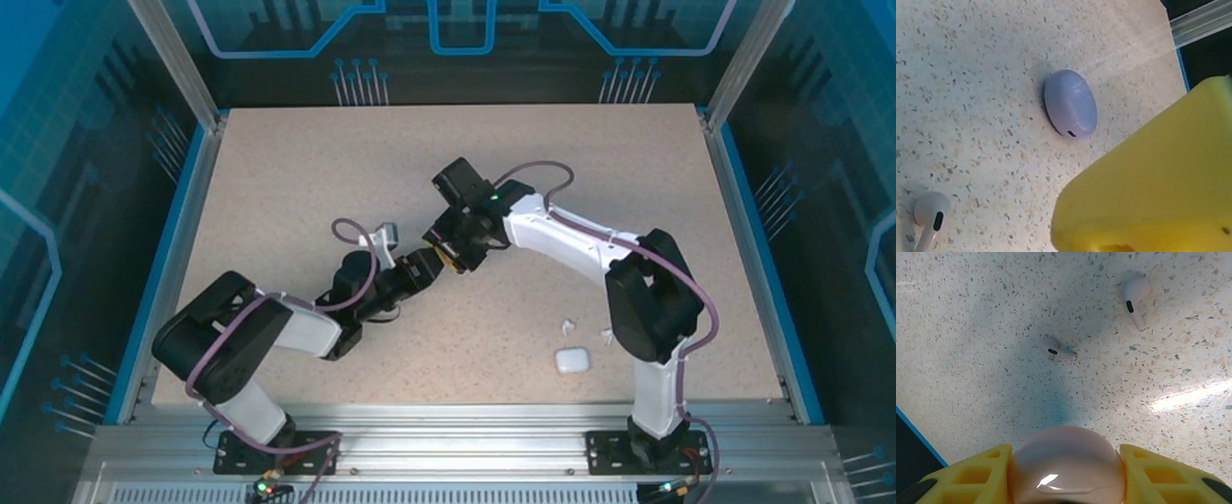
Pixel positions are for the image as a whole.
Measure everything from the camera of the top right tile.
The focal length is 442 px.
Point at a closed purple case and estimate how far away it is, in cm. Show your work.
Location: (1070, 102)
Edge pixels: (1058, 71), (1080, 137)
Apparent span = sqrt((1080 - 1058)^2 + (137 - 71)^2) = 70 px
Real span ≈ 4.7 cm
Distance from the camera = focal length * real span / apparent span = 442 * 4.7 / 70 = 29.7 cm
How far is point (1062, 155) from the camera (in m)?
0.299
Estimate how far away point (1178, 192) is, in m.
0.062
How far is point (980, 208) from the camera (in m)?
0.214
